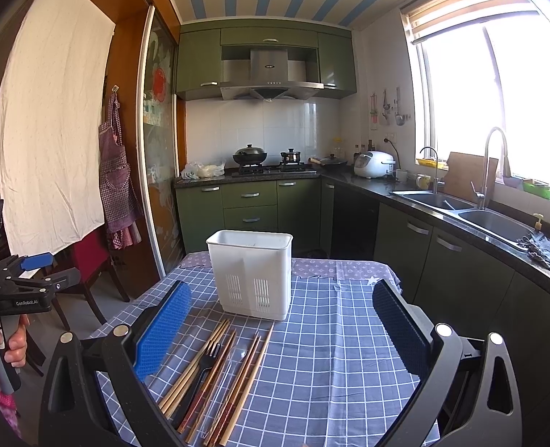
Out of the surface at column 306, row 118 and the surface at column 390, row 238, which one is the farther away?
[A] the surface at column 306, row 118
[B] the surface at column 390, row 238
A

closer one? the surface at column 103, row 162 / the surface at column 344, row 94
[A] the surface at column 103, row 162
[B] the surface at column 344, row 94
A

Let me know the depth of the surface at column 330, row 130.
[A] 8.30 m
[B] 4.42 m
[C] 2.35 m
C

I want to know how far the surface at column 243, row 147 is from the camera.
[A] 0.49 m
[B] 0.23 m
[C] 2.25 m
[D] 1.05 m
C

